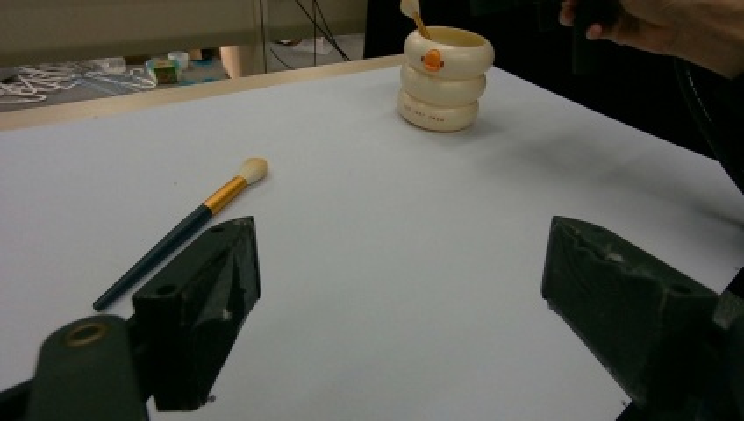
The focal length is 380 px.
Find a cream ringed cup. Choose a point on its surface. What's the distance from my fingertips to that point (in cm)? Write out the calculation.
Where the fingertips would meet: pixel (404, 235), depth ≈ 11.4 cm
Cream ringed cup: pixel (444, 85), depth ≈ 41.9 cm
Ahead = object depth - fingertip depth = 41.9 - 11.4 = 30.5 cm
Right of the fingertips ≈ 7.1 cm
Down from the fingertips ≈ -14.6 cm
Total distance = √(ahead² + right² + down²) = √(30.5² + 7.1² + (-14.6)²) = 34.6 cm
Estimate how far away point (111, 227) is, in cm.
28.9
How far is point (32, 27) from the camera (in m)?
1.242
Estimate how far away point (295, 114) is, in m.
0.459
